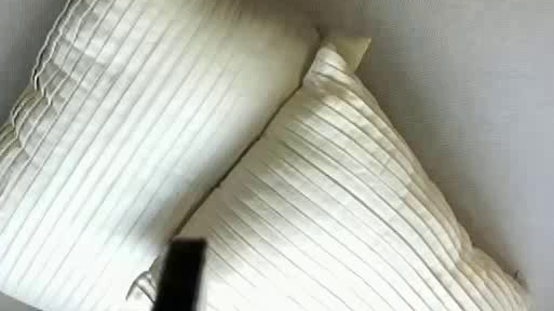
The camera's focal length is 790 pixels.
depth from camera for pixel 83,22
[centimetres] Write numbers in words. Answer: sixty-nine centimetres
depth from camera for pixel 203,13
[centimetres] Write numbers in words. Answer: sixty-nine centimetres
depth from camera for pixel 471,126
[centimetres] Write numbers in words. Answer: eighty-seven centimetres
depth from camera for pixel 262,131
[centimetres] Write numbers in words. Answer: seventy-two centimetres
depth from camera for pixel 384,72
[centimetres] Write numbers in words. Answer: eighty-five centimetres
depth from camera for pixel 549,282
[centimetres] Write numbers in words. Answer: ninety-two centimetres
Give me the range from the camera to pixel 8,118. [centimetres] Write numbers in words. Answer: seventy-six centimetres
